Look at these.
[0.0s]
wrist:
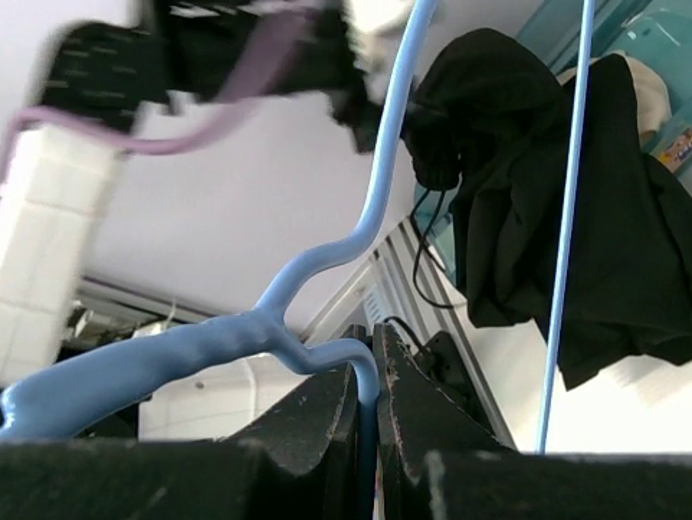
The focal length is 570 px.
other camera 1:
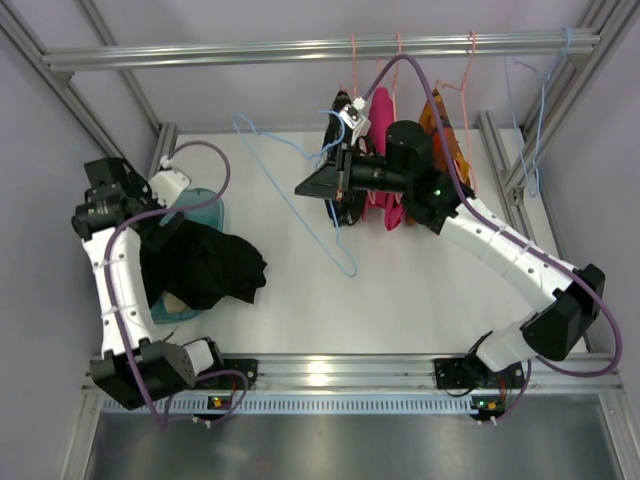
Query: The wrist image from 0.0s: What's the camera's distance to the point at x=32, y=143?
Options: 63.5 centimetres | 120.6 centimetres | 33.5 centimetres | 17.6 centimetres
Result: 33.5 centimetres
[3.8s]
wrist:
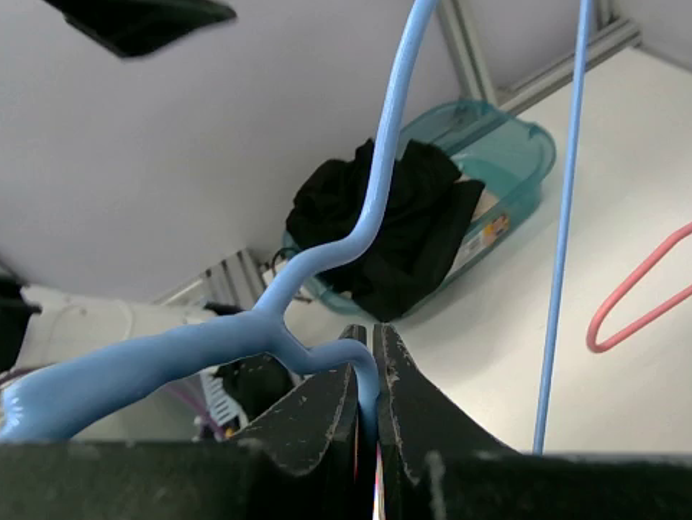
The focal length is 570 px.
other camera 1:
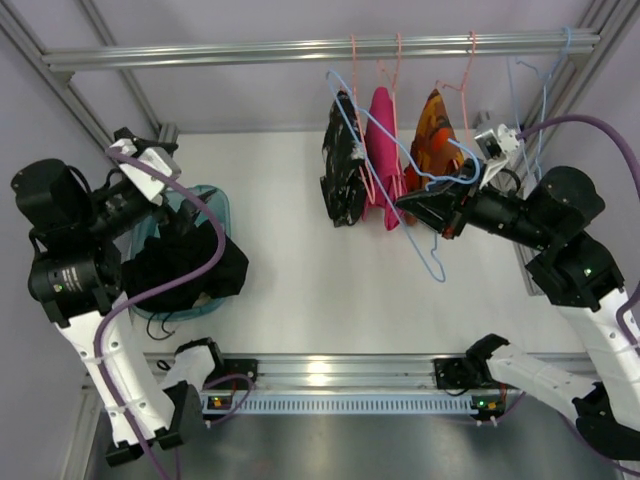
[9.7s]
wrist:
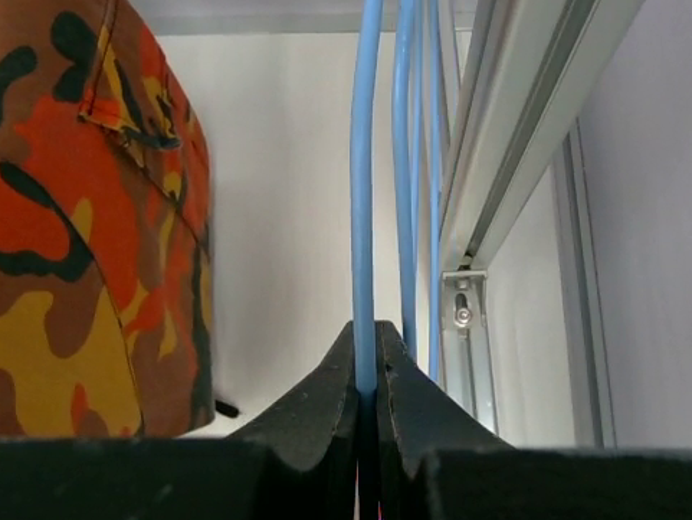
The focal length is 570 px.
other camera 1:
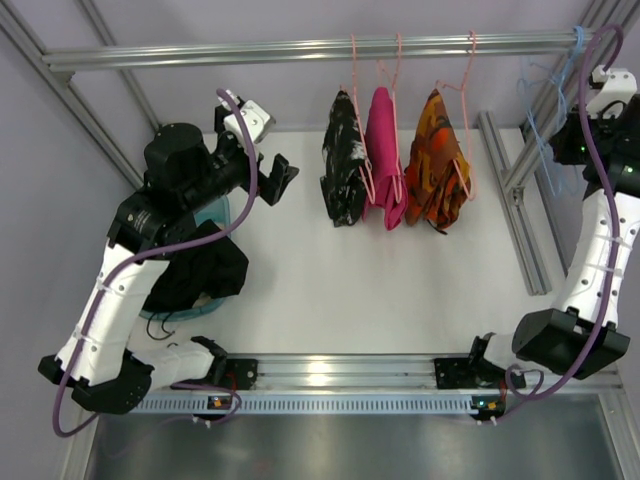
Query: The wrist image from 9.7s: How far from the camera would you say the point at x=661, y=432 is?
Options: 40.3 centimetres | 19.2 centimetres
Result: 40.3 centimetres
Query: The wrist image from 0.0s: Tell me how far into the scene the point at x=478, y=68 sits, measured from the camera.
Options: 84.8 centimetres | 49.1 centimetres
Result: 49.1 centimetres
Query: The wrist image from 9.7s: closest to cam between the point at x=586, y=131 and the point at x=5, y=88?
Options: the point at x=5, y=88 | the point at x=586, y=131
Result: the point at x=5, y=88
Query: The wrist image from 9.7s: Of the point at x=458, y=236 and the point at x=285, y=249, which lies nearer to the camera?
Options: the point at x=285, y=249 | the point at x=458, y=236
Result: the point at x=458, y=236
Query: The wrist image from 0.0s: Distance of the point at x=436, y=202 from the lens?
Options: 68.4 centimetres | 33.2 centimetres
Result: 68.4 centimetres
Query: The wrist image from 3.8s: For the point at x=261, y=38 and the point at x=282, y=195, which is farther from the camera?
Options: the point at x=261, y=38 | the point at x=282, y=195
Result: the point at x=282, y=195
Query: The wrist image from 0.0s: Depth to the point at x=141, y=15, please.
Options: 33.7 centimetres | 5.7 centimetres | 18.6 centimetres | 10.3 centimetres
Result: 33.7 centimetres
